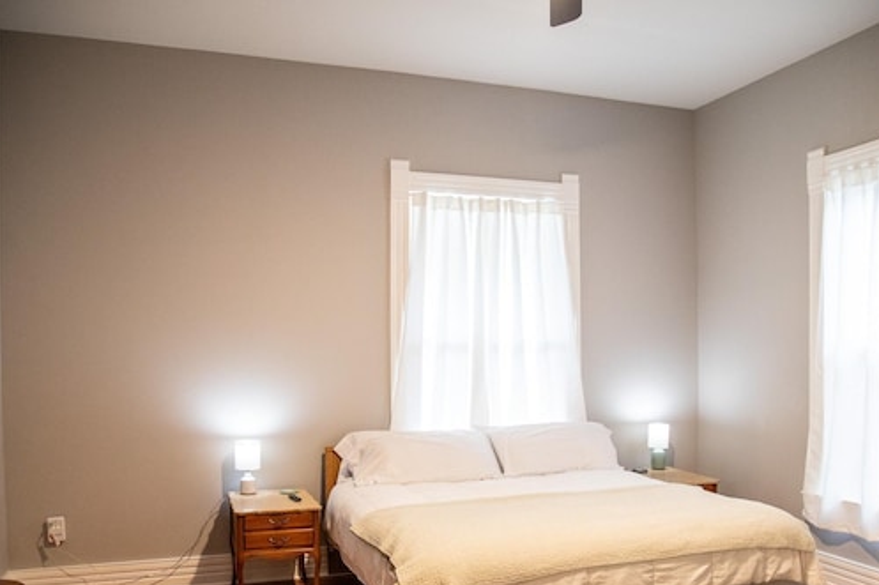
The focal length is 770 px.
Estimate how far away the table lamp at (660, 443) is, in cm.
494.5
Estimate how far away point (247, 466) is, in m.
4.137
